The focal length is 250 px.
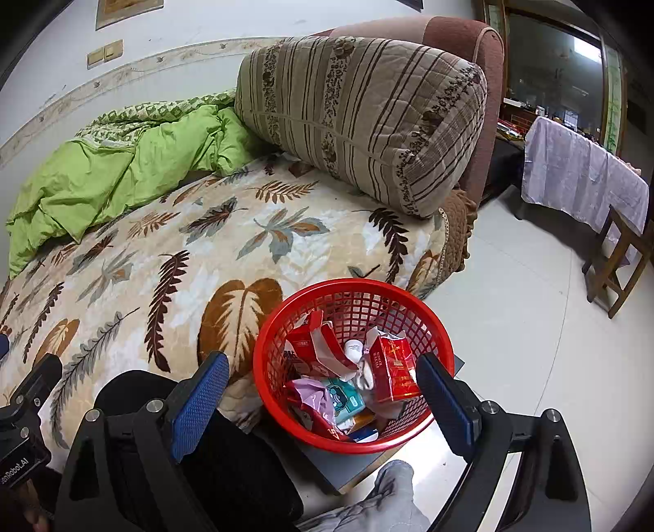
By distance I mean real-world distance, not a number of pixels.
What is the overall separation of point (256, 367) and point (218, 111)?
37.43 inches

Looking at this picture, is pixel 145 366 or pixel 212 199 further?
pixel 212 199

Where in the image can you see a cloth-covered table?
[581,172]

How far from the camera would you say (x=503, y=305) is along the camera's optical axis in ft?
2.70

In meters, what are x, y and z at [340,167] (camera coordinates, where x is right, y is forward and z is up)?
(0.041, 0.540, 0.266)

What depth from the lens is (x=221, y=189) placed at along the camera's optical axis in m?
0.59

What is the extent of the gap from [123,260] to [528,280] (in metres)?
1.49

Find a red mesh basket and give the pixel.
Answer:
(286,336)

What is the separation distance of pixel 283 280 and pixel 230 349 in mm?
119

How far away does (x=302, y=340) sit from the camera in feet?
0.88

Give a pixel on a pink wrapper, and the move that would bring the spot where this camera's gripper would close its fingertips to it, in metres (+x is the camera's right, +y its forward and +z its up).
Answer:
[313, 399], offset (-0.010, 0.108, -0.083)

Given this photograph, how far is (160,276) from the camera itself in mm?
352

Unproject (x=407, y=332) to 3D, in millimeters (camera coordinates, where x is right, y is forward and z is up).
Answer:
(110, 308, -65)

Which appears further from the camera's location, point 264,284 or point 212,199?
point 212,199

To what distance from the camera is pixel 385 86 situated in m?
0.33

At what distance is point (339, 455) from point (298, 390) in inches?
6.50

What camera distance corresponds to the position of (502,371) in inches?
24.82

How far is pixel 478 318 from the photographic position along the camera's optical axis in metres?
0.79

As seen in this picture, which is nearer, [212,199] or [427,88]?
[427,88]

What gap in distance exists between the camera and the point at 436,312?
0.82 metres

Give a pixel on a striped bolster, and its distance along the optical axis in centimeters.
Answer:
(360, 115), 39.2 centimeters
